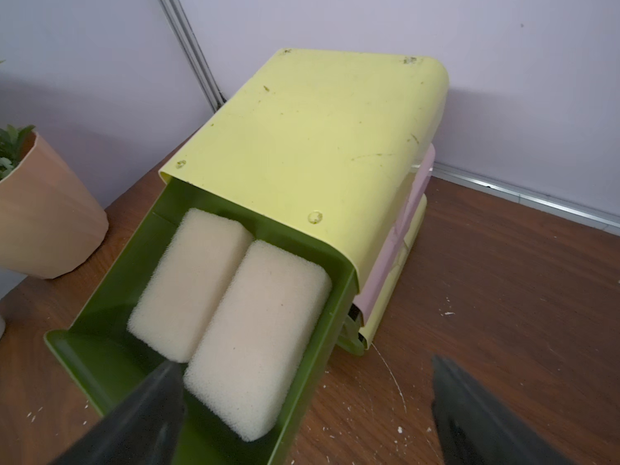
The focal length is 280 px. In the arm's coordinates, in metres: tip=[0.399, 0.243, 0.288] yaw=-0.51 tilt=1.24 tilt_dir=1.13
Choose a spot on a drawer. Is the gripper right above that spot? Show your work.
Drawer: at (128, 268)
Where the gripper would land: (345, 463)
Offset right in the picture ≈ -0.170 m
Offset up in the picture ≈ 0.112 m
Picture right, in the arm's axes = (cos(yaw), sin(yaw)) = (cos(-0.51), sin(-0.51)) = (0.873, -0.488)
Picture up, in the arm's axes = (-sin(yaw), cos(yaw)) = (0.488, 0.873)
Move = offset right * picture right + offset up * picture up = -0.170 * (0.873, -0.488) + 0.112 * (0.488, 0.873) = (-0.094, 0.181) m
Target = tip + move = (0.399, 0.243) + (-0.094, 0.181) = (0.305, 0.424) m
Length of the move = sqrt((-0.094)^2 + 0.181^2) = 0.204 m
Lined up (within 0.02 m)? 0.204 >= 0.02, so no
